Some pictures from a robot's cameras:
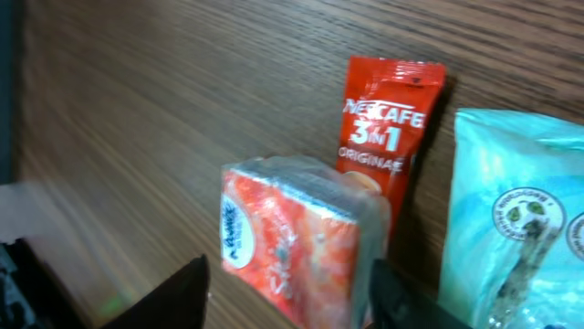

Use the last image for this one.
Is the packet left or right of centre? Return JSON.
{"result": "right"}
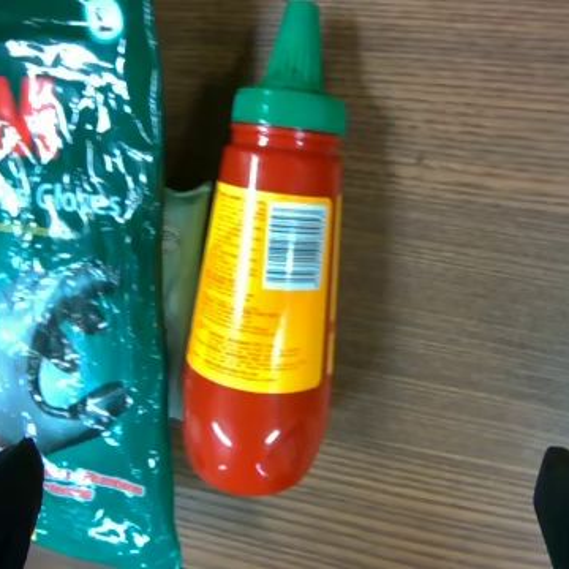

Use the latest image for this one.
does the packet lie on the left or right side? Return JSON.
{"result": "left"}
